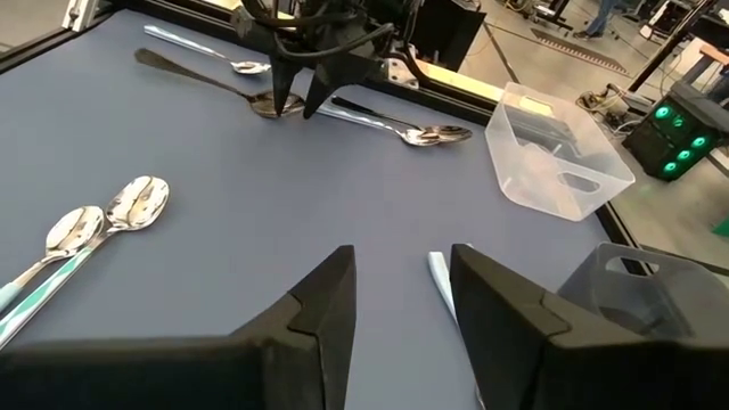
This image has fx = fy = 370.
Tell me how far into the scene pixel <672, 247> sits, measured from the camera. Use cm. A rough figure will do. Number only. 219
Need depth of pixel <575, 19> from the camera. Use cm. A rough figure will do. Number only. 464
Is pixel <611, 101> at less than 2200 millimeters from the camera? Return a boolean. False
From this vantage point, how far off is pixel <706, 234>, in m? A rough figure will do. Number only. 2.45
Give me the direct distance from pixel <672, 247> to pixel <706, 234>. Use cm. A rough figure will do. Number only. 52
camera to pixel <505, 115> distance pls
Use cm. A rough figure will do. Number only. 53
